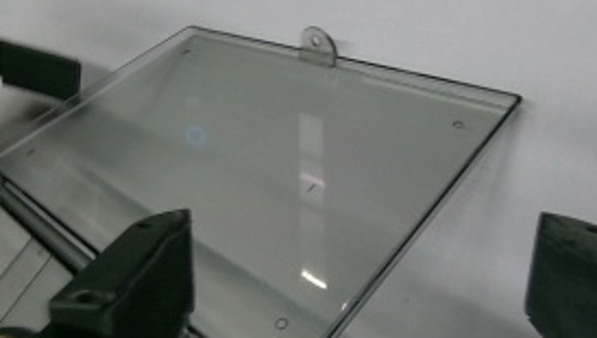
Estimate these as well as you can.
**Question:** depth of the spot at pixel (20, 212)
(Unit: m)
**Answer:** 0.169 meters.

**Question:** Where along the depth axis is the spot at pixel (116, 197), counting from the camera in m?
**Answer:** 0.225 meters.

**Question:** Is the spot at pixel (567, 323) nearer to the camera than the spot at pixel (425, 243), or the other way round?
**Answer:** The spot at pixel (567, 323).

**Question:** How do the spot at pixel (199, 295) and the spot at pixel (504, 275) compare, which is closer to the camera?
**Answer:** The spot at pixel (504, 275).

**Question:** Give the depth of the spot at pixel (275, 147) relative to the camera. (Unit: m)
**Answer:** 0.198 meters.

